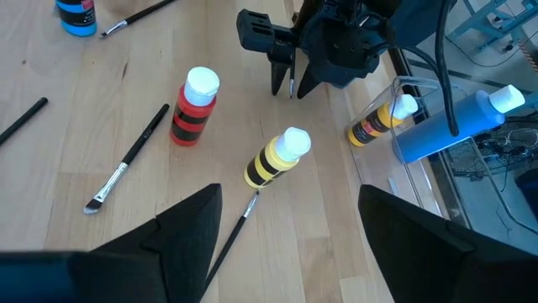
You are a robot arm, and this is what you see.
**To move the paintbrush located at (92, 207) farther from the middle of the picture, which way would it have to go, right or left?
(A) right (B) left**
(B) left

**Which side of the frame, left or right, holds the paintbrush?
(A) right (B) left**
(B) left

